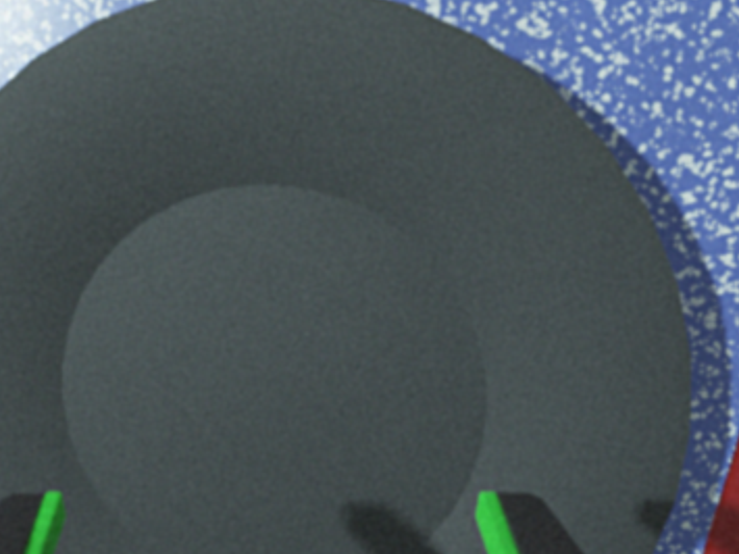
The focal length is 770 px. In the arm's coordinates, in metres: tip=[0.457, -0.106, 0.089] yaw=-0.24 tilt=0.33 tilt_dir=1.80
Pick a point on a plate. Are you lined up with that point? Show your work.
Plate: at (286, 359)
Going straight down, the gripper lands at: (308, 394)
Gap right in the image ≈ -0.005 m
Gap up in the image ≈ 0.008 m
Image right, in the arm's axes = (cos(yaw), sin(yaw)) = (cos(-0.24), sin(-0.24)) = (0.971, -0.238)
Image up, in the arm's axes = (-sin(yaw), cos(yaw)) = (0.238, 0.971)
Move = gap right × image right + gap up × image up = -0.005 × (0.971, -0.238) + 0.008 × (0.238, 0.971) = (-0.003, 0.009) m
Goal = tip + move = (0.457, -0.106) + (-0.003, 0.009) = (0.454, -0.097) m
Distance to move = √((-0.003)² + 0.009²) = 0.009 m
Lined up (within 0.02 m)? 0.009 < 0.02, so yes
